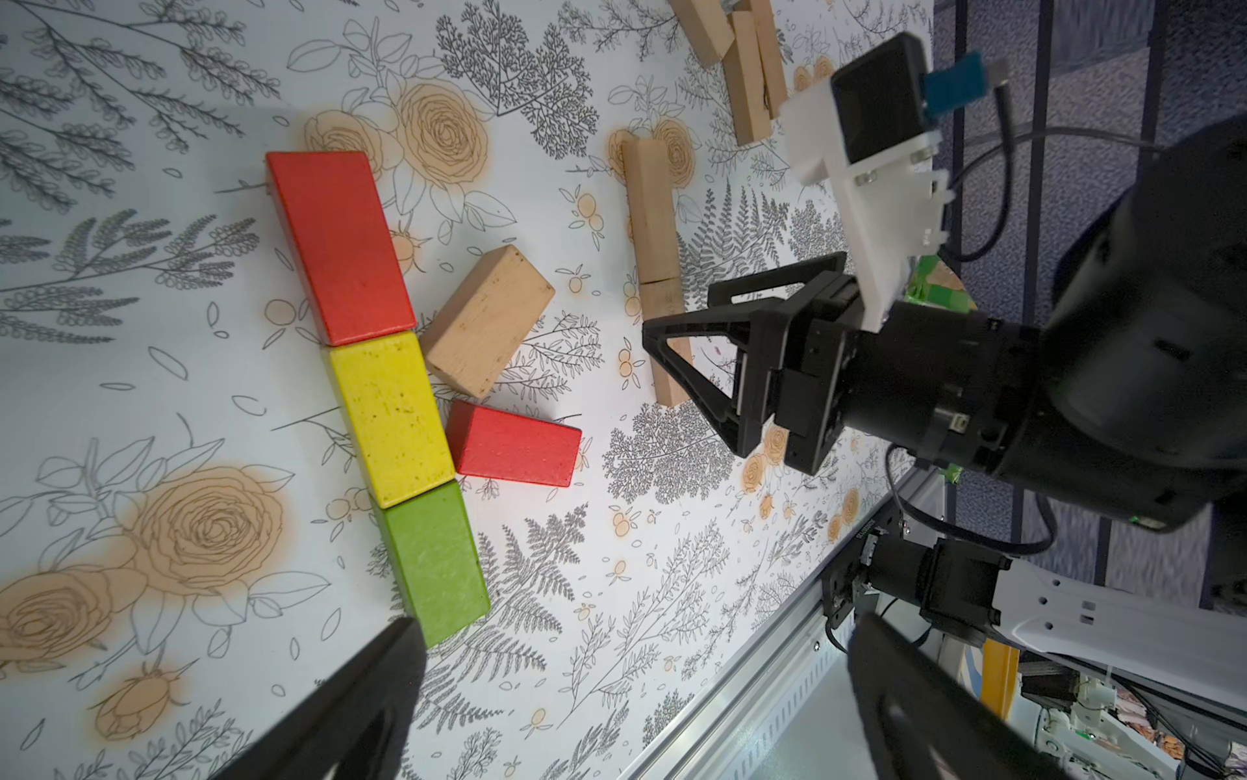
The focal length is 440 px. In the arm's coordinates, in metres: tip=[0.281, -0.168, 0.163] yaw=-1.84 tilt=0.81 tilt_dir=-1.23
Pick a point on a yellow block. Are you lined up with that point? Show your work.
Yellow block: at (378, 366)
Where the gripper would land if it went straight down: (449, 508)
Gap right in the picture ≈ -0.026 m
Gap up in the picture ≈ 0.055 m
Picture right, in the arm's axes = (cos(yaw), sin(yaw)) = (cos(-1.84), sin(-1.84)) = (-0.266, -0.964)
Picture up, in the arm's axes = (-sin(yaw), cos(yaw)) = (0.964, -0.266)
Move = gap right · picture right + gap up · picture up = -0.026 · (-0.266, -0.964) + 0.055 · (0.964, -0.266) = (0.060, 0.010) m
Target = tip + move = (0.281, -0.168) + (0.060, 0.010) = (0.341, -0.158) m
Length of the move = √(0.060² + 0.010²) = 0.061 m
Lined up (within 0.02 m)? 0.061 ≥ 0.02, so no
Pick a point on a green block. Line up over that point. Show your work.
Green block: at (426, 532)
Where the gripper would land if it went straight down: (449, 508)
Gap right in the picture ≈ -0.010 m
Gap up in the picture ≈ -0.007 m
Picture right, in the arm's axes = (cos(yaw), sin(yaw)) = (cos(-1.84), sin(-1.84)) = (-0.266, -0.964)
Picture up, in the arm's axes = (-sin(yaw), cos(yaw)) = (0.964, -0.266)
Move = gap right · picture right + gap up · picture up = -0.010 · (-0.266, -0.964) + (-0.007) · (0.964, -0.266) = (-0.004, 0.012) m
Target = tip + move = (0.281, -0.168) + (-0.004, 0.012) = (0.277, -0.156) m
Length of the move = √((-0.004)² + 0.012²) = 0.013 m
Lined up before the move (within 0.02 m)? 0.013 < 0.02, so yes
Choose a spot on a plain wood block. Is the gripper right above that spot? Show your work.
Plain wood block: at (487, 318)
Where the gripper would land if it went straight down: (449, 508)
Gap right in the picture ≈ 0.016 m
Gap up in the picture ≈ 0.075 m
Picture right, in the arm's axes = (cos(yaw), sin(yaw)) = (cos(-1.84), sin(-1.84)) = (-0.266, -0.964)
Picture up, in the arm's axes = (-sin(yaw), cos(yaw)) = (0.964, -0.266)
Move = gap right · picture right + gap up · picture up = 0.016 · (-0.266, -0.964) + 0.075 · (0.964, -0.266) = (0.068, -0.035) m
Target = tip + move = (0.281, -0.168) + (0.068, -0.035) = (0.349, -0.203) m
Length of the move = √(0.068² + (-0.035)²) = 0.076 m
Lined up (within 0.02 m)? 0.076 ≥ 0.02, so no
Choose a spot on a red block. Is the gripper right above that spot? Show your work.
Red block: at (322, 185)
Where the gripper would land if it went straight down: (449, 508)
Gap right in the picture ≈ -0.041 m
Gap up in the picture ≈ 0.112 m
Picture right, in the arm's axes = (cos(yaw), sin(yaw)) = (cos(-1.84), sin(-1.84)) = (-0.266, -0.964)
Picture up, in the arm's axes = (-sin(yaw), cos(yaw)) = (0.964, -0.266)
Move = gap right · picture right + gap up · picture up = -0.041 · (-0.266, -0.964) + 0.112 · (0.964, -0.266) = (0.119, 0.010) m
Target = tip + move = (0.281, -0.168) + (0.119, 0.010) = (0.400, -0.158) m
Length of the move = √(0.119² + 0.010²) = 0.119 m
Lined up (within 0.02 m)? 0.119 ≥ 0.02, so no
